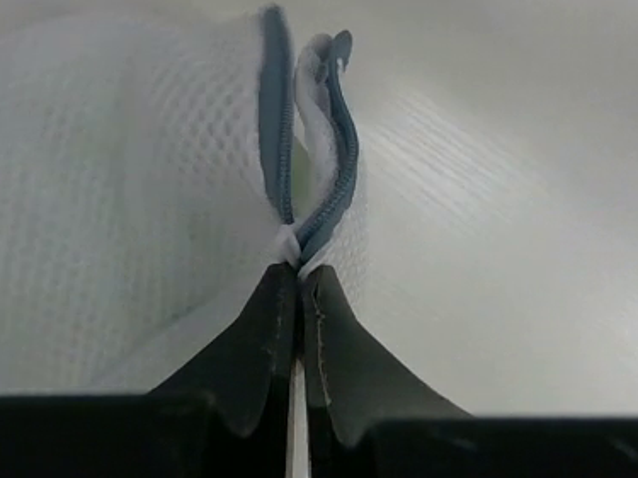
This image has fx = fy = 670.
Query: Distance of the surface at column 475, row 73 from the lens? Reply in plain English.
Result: The camera depth at the surface at column 475, row 73 is 352mm.
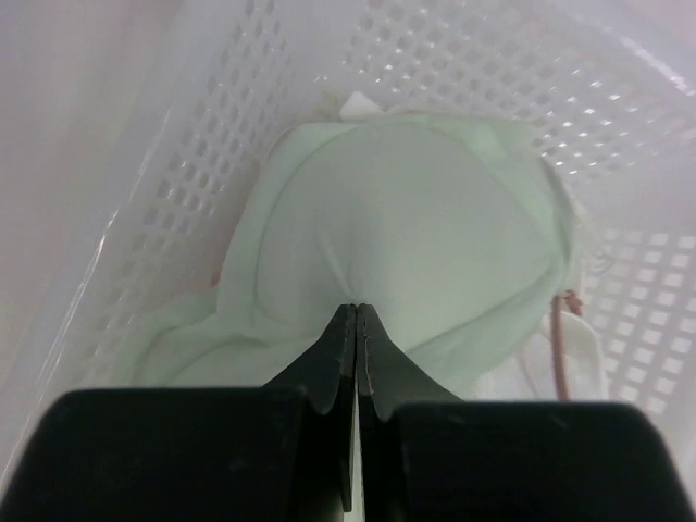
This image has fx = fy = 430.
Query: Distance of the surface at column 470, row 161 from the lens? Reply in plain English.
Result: The camera depth at the surface at column 470, row 161 is 206mm.
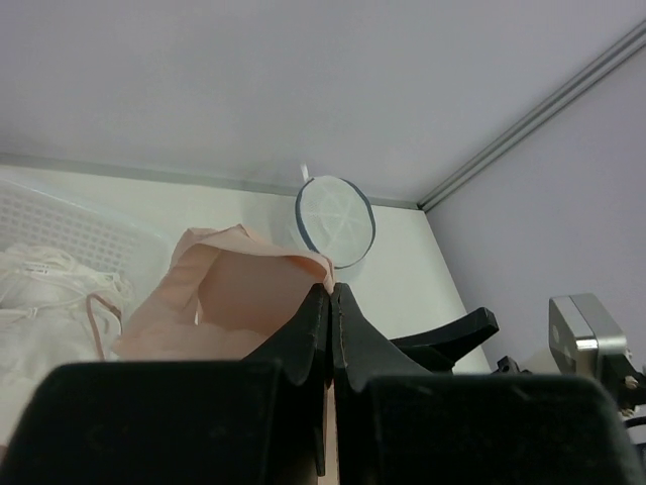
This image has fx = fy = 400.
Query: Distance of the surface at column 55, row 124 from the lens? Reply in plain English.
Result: The camera depth at the surface at column 55, row 124 is 525mm.
